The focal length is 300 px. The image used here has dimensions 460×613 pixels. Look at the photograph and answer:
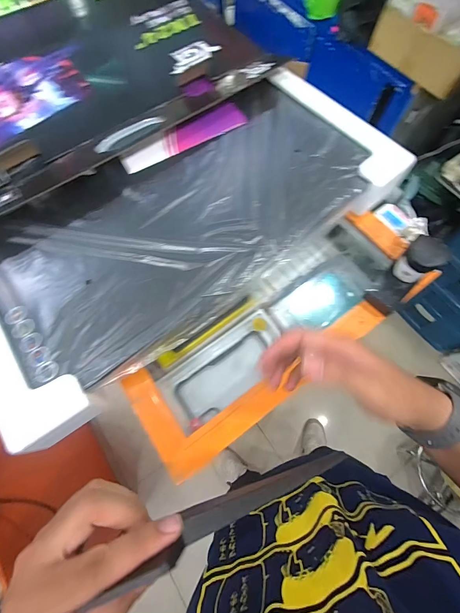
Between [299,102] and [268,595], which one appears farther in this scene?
[299,102]

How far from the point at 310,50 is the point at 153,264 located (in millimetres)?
1386

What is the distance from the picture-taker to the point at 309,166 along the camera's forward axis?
1.442ft

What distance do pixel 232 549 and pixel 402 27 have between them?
1310mm

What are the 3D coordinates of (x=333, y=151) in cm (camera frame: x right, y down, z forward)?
(15.8, -24.0, 44.8)

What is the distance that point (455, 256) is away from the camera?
1.146 m

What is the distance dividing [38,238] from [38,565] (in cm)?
35.8

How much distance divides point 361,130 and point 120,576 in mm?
573

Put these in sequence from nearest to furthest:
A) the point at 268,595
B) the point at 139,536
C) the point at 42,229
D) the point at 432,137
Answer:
the point at 139,536 < the point at 268,595 < the point at 42,229 < the point at 432,137

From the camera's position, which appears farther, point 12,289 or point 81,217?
point 81,217

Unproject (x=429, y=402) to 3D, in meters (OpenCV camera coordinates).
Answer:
(0.171, 0.081, 0.265)

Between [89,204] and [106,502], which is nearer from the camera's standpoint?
[106,502]

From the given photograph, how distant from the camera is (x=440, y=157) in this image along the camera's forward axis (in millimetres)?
1217

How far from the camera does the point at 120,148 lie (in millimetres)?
420

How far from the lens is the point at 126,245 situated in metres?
0.393

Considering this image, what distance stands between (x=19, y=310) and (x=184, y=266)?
0.676 ft

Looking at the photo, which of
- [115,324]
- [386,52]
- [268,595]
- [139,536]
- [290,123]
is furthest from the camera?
[386,52]

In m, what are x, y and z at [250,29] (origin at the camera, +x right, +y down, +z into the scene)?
(0.103, -1.417, 1.447)

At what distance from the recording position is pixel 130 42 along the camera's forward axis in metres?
0.512

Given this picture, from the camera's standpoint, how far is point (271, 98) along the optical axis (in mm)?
491

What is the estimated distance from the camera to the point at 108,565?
174mm

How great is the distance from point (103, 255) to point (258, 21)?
5.434 ft

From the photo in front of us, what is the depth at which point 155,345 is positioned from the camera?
0.358 m
